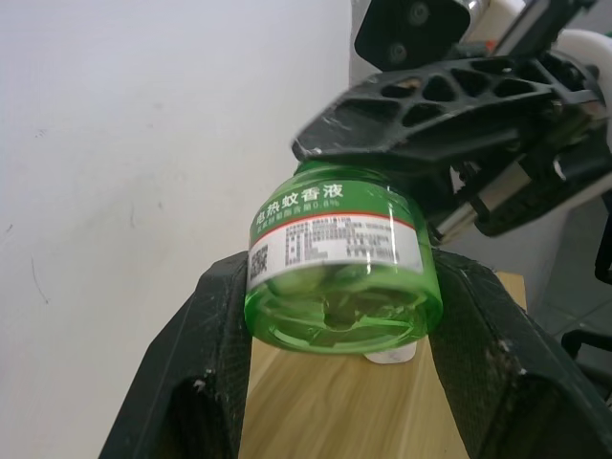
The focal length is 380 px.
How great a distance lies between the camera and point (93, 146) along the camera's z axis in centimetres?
26.9

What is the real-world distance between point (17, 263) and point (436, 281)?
0.855ft

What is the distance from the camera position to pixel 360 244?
0.068 metres

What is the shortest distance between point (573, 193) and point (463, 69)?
0.172 feet

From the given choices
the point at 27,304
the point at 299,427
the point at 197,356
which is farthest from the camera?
the point at 299,427

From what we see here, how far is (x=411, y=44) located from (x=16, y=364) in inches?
11.55

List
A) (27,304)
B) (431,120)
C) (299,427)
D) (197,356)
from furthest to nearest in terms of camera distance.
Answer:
(299,427) > (27,304) > (431,120) > (197,356)

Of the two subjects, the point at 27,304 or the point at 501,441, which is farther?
the point at 27,304

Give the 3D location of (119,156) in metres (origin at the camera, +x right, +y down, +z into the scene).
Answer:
(-0.146, -0.055, 0.290)

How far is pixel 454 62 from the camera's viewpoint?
0.097 metres

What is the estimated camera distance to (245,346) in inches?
3.04

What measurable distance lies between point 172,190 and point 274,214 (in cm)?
29.3

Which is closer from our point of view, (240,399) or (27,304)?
(240,399)

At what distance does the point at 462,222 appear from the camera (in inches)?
5.37

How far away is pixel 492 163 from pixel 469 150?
0.108 feet

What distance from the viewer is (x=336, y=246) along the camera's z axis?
0.222 ft

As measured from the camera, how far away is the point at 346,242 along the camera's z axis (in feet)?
0.223

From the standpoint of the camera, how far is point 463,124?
3.25 inches

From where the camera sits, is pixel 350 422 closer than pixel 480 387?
No

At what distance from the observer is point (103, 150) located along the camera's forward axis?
0.277 metres

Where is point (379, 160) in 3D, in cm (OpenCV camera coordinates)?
(1.5, -1.4, 8.0)

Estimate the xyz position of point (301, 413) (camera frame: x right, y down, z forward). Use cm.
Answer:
(-0.5, 17.1, 34.4)
